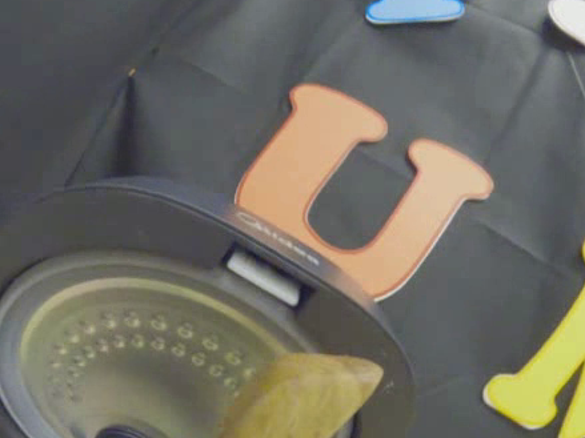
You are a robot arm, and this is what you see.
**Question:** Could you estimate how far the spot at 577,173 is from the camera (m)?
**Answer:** The depth is 0.545m.

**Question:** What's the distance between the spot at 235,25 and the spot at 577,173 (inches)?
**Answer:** Around 25.0in, point to point.

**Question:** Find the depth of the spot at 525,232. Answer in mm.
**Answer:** 545mm, roughly.

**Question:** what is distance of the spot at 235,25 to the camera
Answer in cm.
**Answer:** About 75.0cm from the camera.

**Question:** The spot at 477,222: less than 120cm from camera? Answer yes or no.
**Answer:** yes

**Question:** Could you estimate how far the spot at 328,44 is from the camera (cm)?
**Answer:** It's roughly 71.8cm from the lens.

